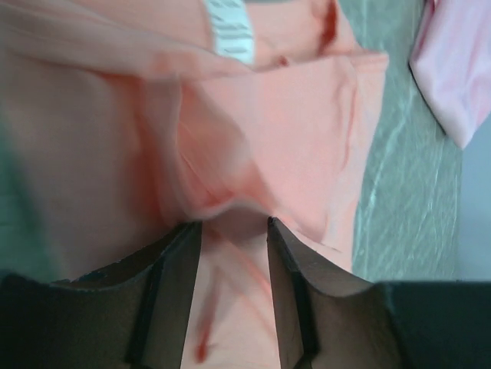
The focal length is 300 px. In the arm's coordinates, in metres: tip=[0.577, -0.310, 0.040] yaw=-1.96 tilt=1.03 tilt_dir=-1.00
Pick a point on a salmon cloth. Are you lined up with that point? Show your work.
Salmon cloth: pixel (143, 132)
Going straight down, the gripper lands at: (220, 219)
Offset right in the picture ≈ -0.040 m
Offset up in the picture ≈ 0.042 m
Picture right, in the arm's axes = (cos(yaw), sin(yaw)) = (cos(-1.96), sin(-1.96)) = (-0.379, -0.925)
Picture up, in the arm's axes = (-sin(yaw), cos(yaw)) = (0.925, -0.379)
Move = offset right · picture right + offset up · picture up = -0.040 · (-0.379, -0.925) + 0.042 · (0.925, -0.379) = (0.054, 0.021) m
New position = tip + move = (0.577, -0.310) + (0.054, 0.021) = (0.631, -0.289) m
Distance to move = √(0.054² + 0.021²) = 0.058 m
Lined up (within 0.02 m)? 0.058 ≥ 0.02, so no
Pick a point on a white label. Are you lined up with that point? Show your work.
White label: pixel (229, 18)
Going straight down, the gripper lands at: (220, 219)
Offset right in the picture ≈ 0.004 m
Offset up in the picture ≈ 0.101 m
Picture right, in the arm's axes = (cos(yaw), sin(yaw)) = (cos(-1.96), sin(-1.96)) = (-0.379, -0.925)
Picture up, in the arm's axes = (-sin(yaw), cos(yaw)) = (0.925, -0.379)
Move = offset right · picture right + offset up · picture up = 0.004 · (-0.379, -0.925) + 0.101 · (0.925, -0.379) = (0.092, -0.042) m
New position = tip + move = (0.577, -0.310) + (0.092, -0.042) = (0.669, -0.352) m
Distance to move = √(0.092² + (-0.042)²) = 0.101 m
Lined up (within 0.02 m)? 0.101 ≥ 0.02, so no
